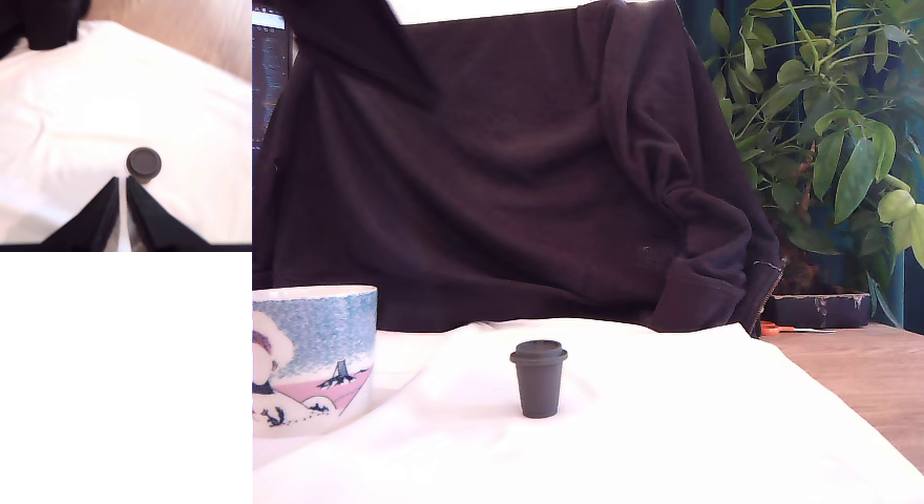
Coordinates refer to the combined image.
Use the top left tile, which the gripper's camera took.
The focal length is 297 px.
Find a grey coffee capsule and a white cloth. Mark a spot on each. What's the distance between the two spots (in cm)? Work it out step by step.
Grey coffee capsule: at (145, 163), depth: about 31.6 cm
White cloth: at (61, 123), depth: about 36.5 cm
Offset in the image plane: about 10.5 cm
Depth offset = 36.5 - 31.6 = 4.9 cm
Distance = sqrt(offset in the image plane^2 + depth offset^2) = sqrt(10.5^2 + 4.9^2) = 11.6 cm
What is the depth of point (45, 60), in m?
0.411
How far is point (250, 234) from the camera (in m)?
0.293
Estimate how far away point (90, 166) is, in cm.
33.8
